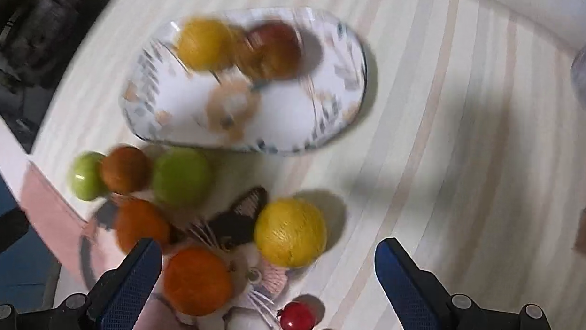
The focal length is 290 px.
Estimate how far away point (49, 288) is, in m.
1.231
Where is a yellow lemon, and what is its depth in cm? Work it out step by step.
Position in the image: (290, 232)
Endpoints: (253, 233), (327, 233)
Size in the image = 327 - 253 = 74 px
True size ~ 5.9 cm
Distance = focal length * true size / size in the image = 290 * 5.9 / 74 = 23.1 cm
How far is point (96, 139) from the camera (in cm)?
35.8
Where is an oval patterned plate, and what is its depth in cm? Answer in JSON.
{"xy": [335, 105], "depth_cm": 26.4}
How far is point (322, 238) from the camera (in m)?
0.218
